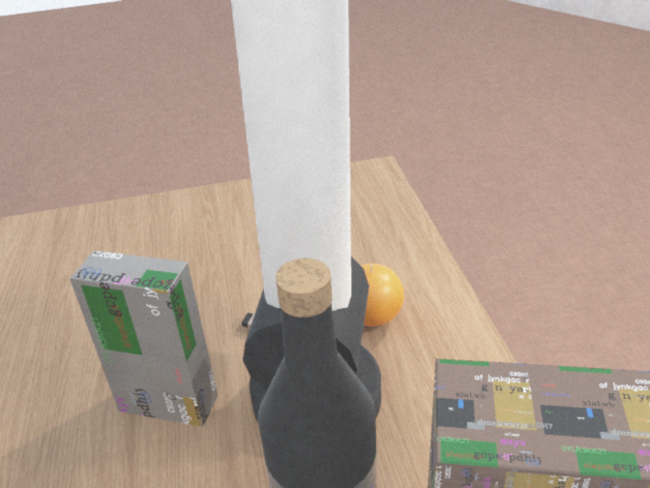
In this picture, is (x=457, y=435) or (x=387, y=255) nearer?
(x=457, y=435)

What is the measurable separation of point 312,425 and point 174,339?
228 millimetres

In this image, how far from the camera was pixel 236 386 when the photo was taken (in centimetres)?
69.5

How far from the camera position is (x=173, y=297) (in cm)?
56.1

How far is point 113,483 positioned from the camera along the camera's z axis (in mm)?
610

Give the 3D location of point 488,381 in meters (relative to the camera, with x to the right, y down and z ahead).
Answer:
(0.077, 0.064, 0.317)

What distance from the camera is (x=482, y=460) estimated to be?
0.928 ft

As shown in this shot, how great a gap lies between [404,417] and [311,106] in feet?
1.13

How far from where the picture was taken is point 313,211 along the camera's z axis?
49.4cm

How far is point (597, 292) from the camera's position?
1.86 metres

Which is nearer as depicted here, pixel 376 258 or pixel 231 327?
pixel 231 327

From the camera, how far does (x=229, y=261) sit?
865 mm

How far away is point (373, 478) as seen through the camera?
0.45 metres

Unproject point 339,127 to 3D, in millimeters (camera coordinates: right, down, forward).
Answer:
(10, -82, 470)

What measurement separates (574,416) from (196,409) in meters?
0.42

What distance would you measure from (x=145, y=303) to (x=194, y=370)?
9.2 cm
